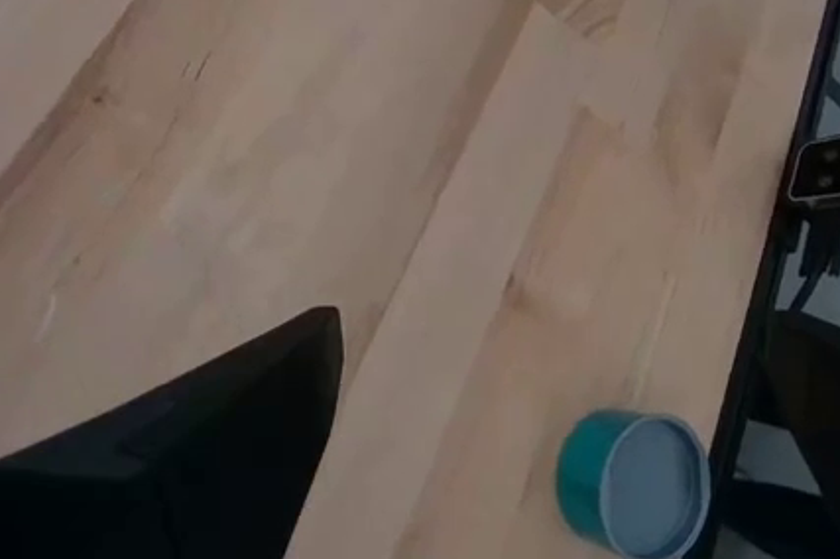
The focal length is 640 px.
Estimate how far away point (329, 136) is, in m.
0.262
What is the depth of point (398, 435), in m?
0.260
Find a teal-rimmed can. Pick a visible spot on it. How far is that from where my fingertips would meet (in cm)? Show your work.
Where the fingertips would meet: pixel (567, 342), depth ≈ 11.0 cm
Teal-rimmed can: pixel (632, 471), depth ≈ 28.3 cm
Forward = object depth - fingertip depth = 28.3 - 11.0 = 17.3 cm
Right of the fingertips ≈ 4.5 cm
Down from the fingertips ≈ 8.8 cm
Total distance = sqrt(forward^2 + right^2 + down^2) = sqrt(17.3^2 + 4.5^2 + 8.8^2) = 19.9 cm
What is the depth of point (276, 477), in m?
0.082
